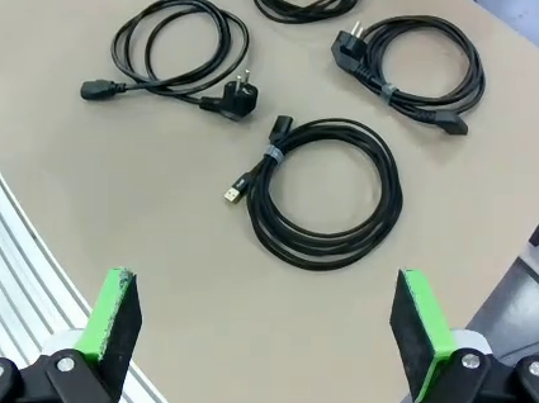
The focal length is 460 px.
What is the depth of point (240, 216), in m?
0.457
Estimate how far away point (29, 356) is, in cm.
55.1
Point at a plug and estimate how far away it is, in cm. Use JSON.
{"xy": [237, 103], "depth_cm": 47.7}
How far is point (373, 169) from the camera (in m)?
0.463
